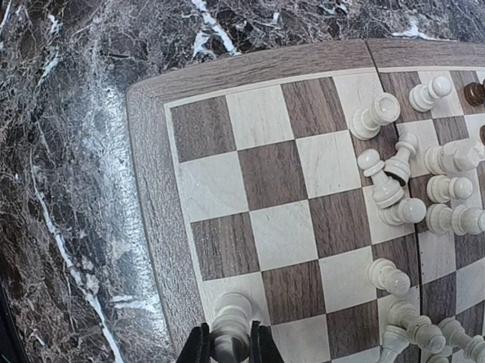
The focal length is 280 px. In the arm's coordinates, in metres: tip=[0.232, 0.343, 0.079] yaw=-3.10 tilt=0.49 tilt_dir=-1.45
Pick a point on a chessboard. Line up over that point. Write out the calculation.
Chessboard: pixel (258, 205)
Going straight down, the gripper lands at: (231, 318)
Offset right in the image ≈ 0.013 m
Offset up in the image ≈ 0.049 m
Image right, in the arm's axes = (cos(yaw), sin(yaw)) = (cos(-3.10), sin(-3.10)) = (-0.999, -0.042)
Image up, in the arm's axes = (-sin(yaw), cos(yaw)) = (0.042, -0.999)
Move = offset right × image right + offset up × image up = 0.013 × (-0.999, -0.042) + 0.049 × (0.042, -0.999) = (-0.011, -0.049) m
New position = tip + move = (0.232, 0.343) + (-0.011, -0.049) = (0.221, 0.294) m
Distance to move = √((-0.011)² + (-0.049)²) = 0.050 m
Lined up to begin with (within 0.02 m)? 0.050 ≥ 0.02, so no
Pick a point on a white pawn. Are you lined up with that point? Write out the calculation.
White pawn: pixel (384, 110)
Going straight down, the gripper lands at: (231, 318)
Offset right in the image ≈ 0.067 m
Offset up in the image ≈ 0.088 m
Image right, in the arm's axes = (cos(yaw), sin(yaw)) = (cos(-3.10), sin(-3.10)) = (-0.999, -0.042)
Image up, in the arm's axes = (-sin(yaw), cos(yaw)) = (0.042, -0.999)
Move = offset right × image right + offset up × image up = 0.067 × (-0.999, -0.042) + 0.088 × (0.042, -0.999) = (-0.063, -0.091) m
New position = tip + move = (0.232, 0.343) + (-0.063, -0.091) = (0.169, 0.252) m
Distance to move = √((-0.063)² + (-0.091)²) = 0.111 m
Lined up (within 0.02 m)? 0.111 ≥ 0.02, so no
